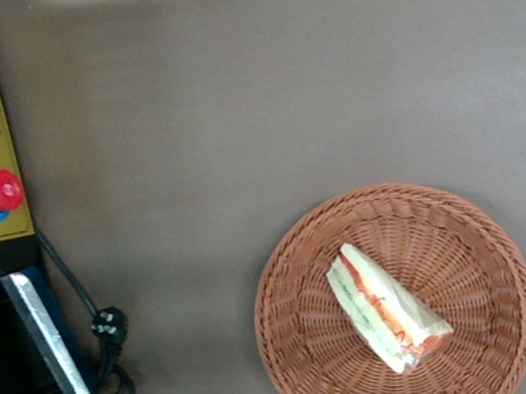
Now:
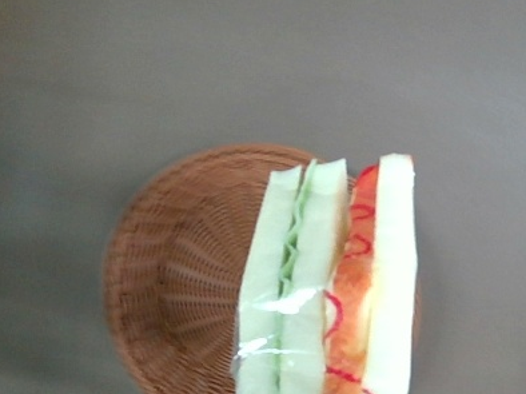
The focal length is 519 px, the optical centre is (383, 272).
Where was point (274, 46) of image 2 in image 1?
[337, 103]
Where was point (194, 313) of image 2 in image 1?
[335, 349]
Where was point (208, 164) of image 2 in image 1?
[319, 220]
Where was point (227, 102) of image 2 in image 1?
[312, 163]
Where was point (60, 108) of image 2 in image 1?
[179, 215]
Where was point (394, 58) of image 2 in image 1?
[441, 78]
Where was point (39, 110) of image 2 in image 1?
[162, 222]
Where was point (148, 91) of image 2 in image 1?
[245, 176]
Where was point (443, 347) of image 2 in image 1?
out of view
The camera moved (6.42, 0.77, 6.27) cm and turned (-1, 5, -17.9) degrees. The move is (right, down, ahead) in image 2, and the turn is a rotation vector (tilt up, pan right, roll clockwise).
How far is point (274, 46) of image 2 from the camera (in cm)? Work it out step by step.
Match in image 1: (337, 103)
Lens distortion: small
Without the rotation = (337, 103) rotated by (1, -5, 17.9) degrees = (348, 79)
Parallax in x = 348 - 274 = 74 px
Pixels from centre = 348 - 383 = -35 px
Depth = (focal length · move right - pixels from centre · move ahead) / parallax = (519 · 6.42 - (-35) · 6.27) / 74 = (3331.98 - (-219.45)) / 74 = 3551.43 / 74 = 48.0 cm
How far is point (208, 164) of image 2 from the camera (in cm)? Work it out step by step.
Match in image 1: (319, 220)
Lens distortion: small
Without the rotation = (319, 220) rotated by (1, -5, 17.9) degrees = (294, 186)
Parallax in x = 294 - 208 = 86 px
Pixels from centre = 294 - 383 = -89 px
Depth = (focal length · move right - pixels from centre · move ahead) / parallax = (519 · 6.42 - (-89) · 6.27) / 86 = (3331.98 - (-558.03)) / 86 = 3890.01 / 86 = 45.2 cm
